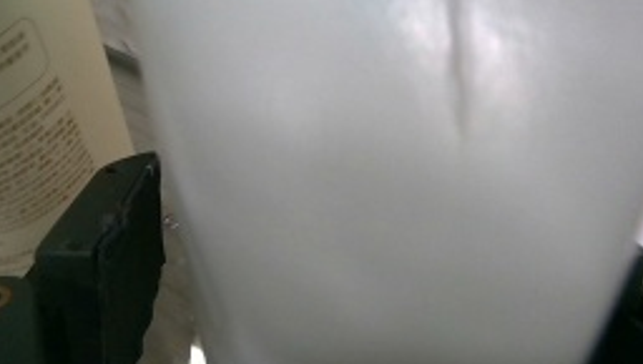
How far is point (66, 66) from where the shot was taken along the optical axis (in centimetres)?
12.0

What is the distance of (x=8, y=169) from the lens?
0.120 meters

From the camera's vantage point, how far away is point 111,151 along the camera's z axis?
0.156 m

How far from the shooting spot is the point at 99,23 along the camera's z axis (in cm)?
28.9

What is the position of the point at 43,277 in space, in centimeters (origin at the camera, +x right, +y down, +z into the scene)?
(-3.6, 1.2, 6.7)

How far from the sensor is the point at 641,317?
0.257 ft

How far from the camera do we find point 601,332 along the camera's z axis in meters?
0.082

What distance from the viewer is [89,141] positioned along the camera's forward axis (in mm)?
140

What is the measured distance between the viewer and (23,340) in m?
0.057

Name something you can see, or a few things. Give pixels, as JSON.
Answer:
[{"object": "white bottle", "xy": [410, 111]}]

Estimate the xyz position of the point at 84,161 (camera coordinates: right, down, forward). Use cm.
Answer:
(-6.4, -0.5, 14.2)
